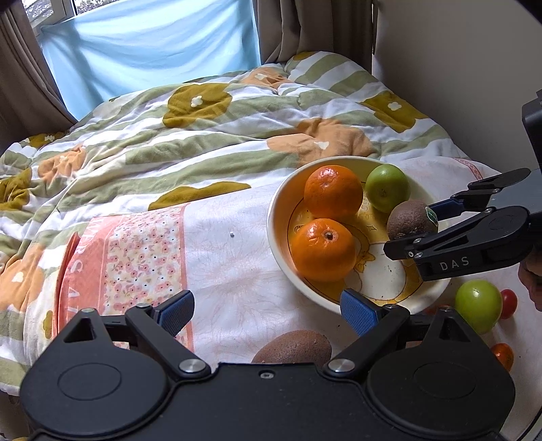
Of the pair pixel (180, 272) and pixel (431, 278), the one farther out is pixel (180, 272).
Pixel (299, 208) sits 28.0 centimeters from the camera.
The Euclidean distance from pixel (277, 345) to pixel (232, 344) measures 5.0 centimeters.
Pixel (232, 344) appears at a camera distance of 20.7 centimeters.
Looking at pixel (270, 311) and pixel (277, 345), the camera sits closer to pixel (277, 345).
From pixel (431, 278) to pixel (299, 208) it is 16.9 centimeters.
